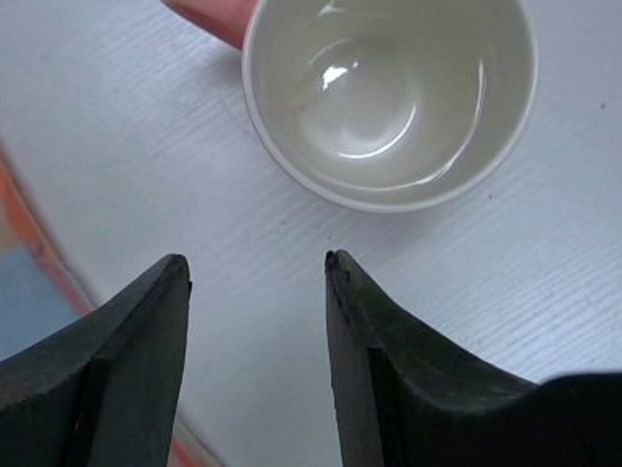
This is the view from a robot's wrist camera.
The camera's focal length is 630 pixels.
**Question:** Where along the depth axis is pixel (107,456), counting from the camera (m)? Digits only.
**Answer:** 0.081

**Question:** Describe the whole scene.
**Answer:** An empty mug with a cream interior and a pinkish-red handle is at the top of the view, on a whitish surface with faint grain lines. Two dark gripper fingers reach in from the bottom, with a gap between them. At the left edge is part of a flat-looking item with an orange border and a grey-blue area.

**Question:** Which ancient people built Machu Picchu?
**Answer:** The Inca

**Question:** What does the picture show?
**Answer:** A gripper is positioned in front of an empty mug on a pale surface.

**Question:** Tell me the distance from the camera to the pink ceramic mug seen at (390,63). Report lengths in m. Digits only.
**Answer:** 0.272

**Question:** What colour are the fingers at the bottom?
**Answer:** Black

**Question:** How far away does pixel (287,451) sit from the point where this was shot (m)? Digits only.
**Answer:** 0.290

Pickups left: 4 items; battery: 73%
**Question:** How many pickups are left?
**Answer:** 4 items

